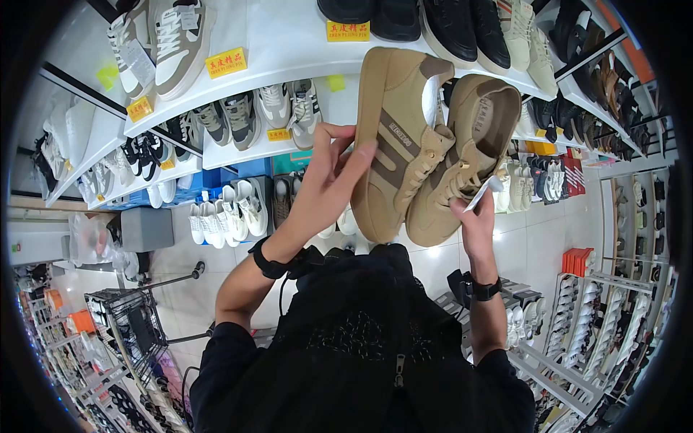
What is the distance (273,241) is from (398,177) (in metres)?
0.17

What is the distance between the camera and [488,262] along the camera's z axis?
297mm

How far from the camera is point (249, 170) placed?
102.6cm

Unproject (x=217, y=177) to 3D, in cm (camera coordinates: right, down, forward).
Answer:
(-80.2, -23.7, 120.8)

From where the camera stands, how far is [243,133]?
2.093ft

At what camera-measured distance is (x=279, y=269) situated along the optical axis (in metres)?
0.30

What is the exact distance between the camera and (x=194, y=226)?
111.8 cm

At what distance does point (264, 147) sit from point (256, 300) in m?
0.53

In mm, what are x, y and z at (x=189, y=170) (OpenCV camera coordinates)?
(-619, -180, 707)

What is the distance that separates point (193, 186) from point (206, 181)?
0.285ft

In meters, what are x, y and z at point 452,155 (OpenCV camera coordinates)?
(0.126, -0.071, 0.234)

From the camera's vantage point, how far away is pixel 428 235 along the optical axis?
0.31 meters

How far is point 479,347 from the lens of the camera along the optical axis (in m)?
0.33

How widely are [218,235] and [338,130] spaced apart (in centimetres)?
107.7

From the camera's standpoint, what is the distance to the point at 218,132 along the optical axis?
2.085 ft

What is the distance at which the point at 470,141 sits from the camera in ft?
0.68

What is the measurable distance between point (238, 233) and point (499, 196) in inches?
53.03

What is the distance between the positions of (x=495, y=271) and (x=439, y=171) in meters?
0.21
